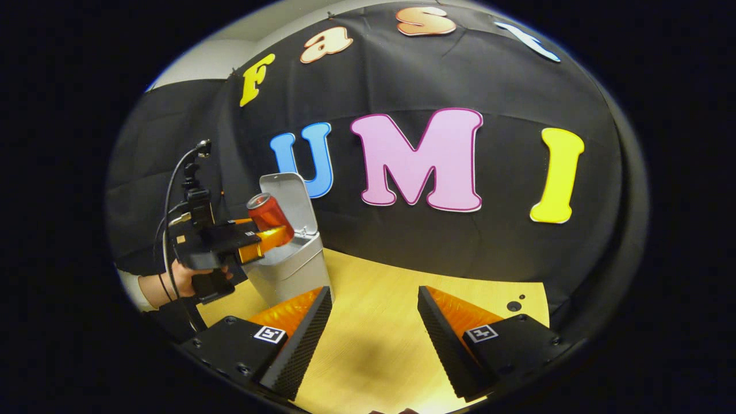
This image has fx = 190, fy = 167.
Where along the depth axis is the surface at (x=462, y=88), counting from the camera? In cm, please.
Around 31.9 cm.

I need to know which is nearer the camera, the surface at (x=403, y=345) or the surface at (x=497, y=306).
The closer one is the surface at (x=403, y=345).

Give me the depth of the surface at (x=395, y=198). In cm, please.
Looks like 54.1 cm.

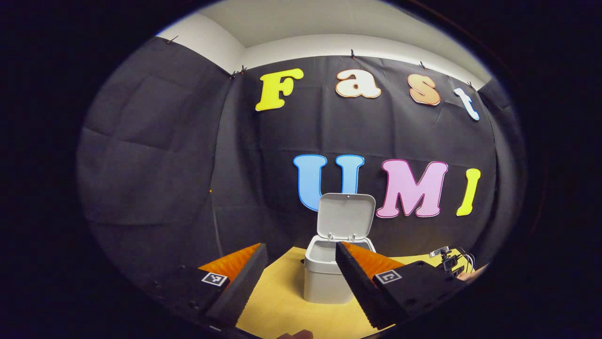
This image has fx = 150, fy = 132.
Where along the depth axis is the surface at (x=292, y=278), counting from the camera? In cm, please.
Around 59.1 cm.

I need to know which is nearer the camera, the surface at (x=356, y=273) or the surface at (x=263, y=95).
The closer one is the surface at (x=356, y=273).

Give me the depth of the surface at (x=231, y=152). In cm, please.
Looks like 77.8 cm.

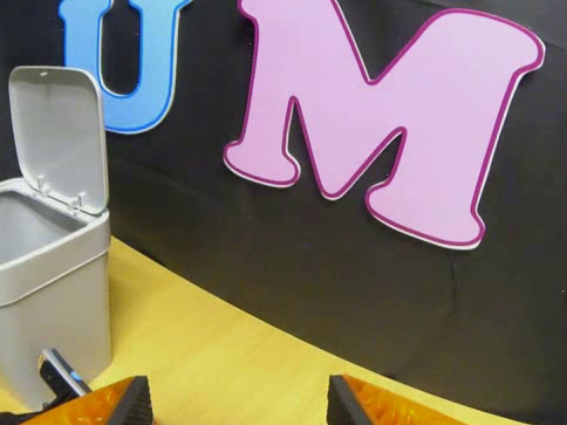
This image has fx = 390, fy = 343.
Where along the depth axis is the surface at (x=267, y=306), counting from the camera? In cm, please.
Around 65.0 cm.

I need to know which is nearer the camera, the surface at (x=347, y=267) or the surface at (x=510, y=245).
The closer one is the surface at (x=510, y=245).

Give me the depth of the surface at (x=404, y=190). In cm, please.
Looks like 42.8 cm.

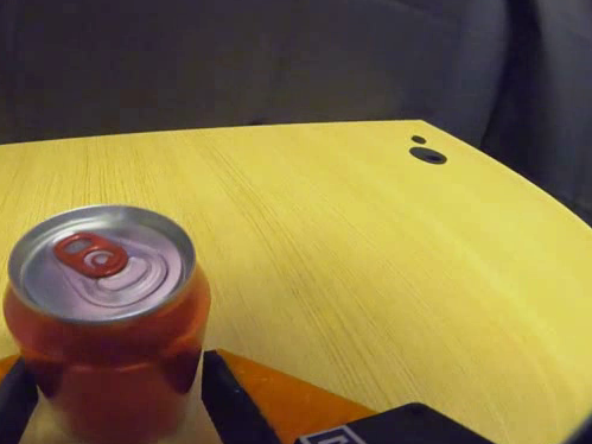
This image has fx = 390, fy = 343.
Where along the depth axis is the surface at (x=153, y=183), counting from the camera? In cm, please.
Around 34.7 cm.

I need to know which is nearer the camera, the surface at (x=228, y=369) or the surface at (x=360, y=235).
The closer one is the surface at (x=228, y=369).

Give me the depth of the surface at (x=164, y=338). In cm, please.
Looks like 9.2 cm.

